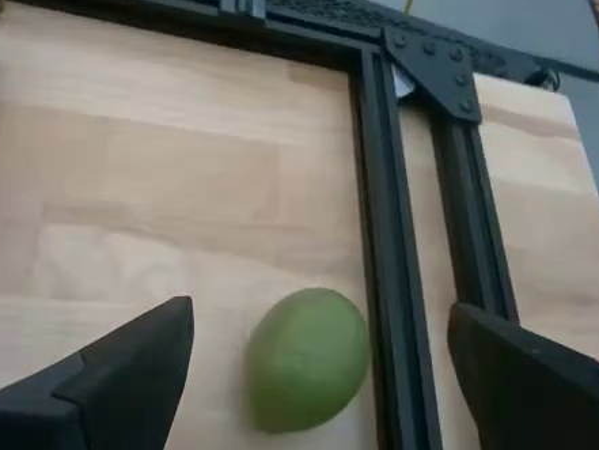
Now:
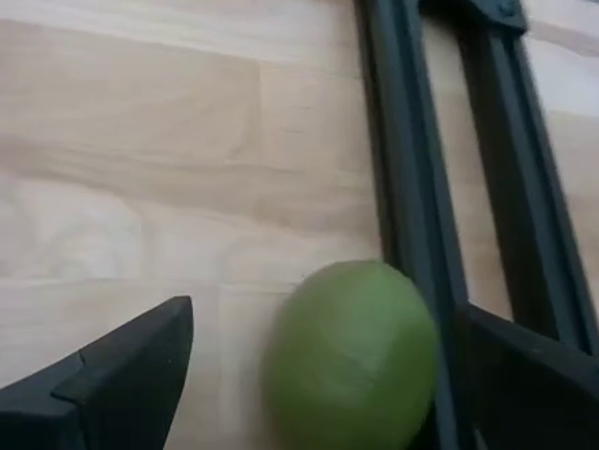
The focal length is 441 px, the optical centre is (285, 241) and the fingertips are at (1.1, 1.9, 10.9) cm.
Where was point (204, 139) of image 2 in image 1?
[237, 204]
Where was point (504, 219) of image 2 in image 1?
[459, 268]
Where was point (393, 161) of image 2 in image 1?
[375, 224]
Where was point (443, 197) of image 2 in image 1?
[411, 252]
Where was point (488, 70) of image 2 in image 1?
[450, 152]
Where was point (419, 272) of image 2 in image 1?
[390, 305]
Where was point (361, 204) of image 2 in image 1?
[352, 255]
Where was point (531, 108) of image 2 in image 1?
[482, 182]
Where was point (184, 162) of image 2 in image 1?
[222, 221]
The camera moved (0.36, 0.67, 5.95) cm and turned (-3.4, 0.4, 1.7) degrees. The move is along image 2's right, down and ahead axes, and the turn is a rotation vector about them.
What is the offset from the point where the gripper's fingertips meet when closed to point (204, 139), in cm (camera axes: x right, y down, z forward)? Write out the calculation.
In image 1: (237, 204)
Lens distortion: small
With the camera's turn undone = (237, 204) rotated by (3.4, -0.4, -1.7) degrees = (232, 179)
Shift in y = 179 − 139 = 40 px
Pixels from centre = 179 − 241 = -62 px
Depth = (focal length × move down − pixels from centre × move ahead) ÷ shift = (441 × 0.67 − (-62) × 5.95) ÷ 40 = (295.47 − (-368.9)) ÷ 40 = 664.37 ÷ 40 = 16.6 cm
Right of the camera = (x − centre x) × depth ÷ focal length = (204 − 285) × 16.6 ÷ 441 = -3.0 cm
Down from the camera = (y − centre y) × depth ÷ focal length = (139 − 241) × 16.6 ÷ 441 = -3.8 cm
Offset = (right, down, depth) − fingertips = (-3.0, -3.8, 16.6) − (1.1, 1.9, 10.9) = (-4.1, -5.7, 5.7) cm
Between the fingers? no
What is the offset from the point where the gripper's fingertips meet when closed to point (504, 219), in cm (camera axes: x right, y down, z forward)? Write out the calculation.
In image 1: (459, 268)
Lens distortion: small
With the camera's turn undone = (459, 268) rotated by (3.4, -0.4, -1.7) degrees = (456, 237)
Shift in x = 456 − 504 = -48 px
Pixels from centre = 456 − 285 = 171 px
Depth = (focal length × move right − pixels from centre × move ahead) ÷ shift = (441 × 0.36 − 171 × 5.95) ÷ (-48) = (158.76 − 1017.45) ÷ (-48) = -858.69 ÷ (-48) = 17.9 cm
Right of the camera = (x − centre x) × depth ÷ focal length = (504 − 285) × 17.9 ÷ 441 = 8.9 cm
Down from the camera = (y − centre y) × depth ÷ focal length = (219 − 241) × 17.9 ÷ 441 = -0.9 cm
Offset = (right, down, depth) − fingertips = (8.9, -0.9, 17.9) − (1.1, 1.9, 10.9) = (7.8, -2.8, 7.0) cm
Between the fingers? no
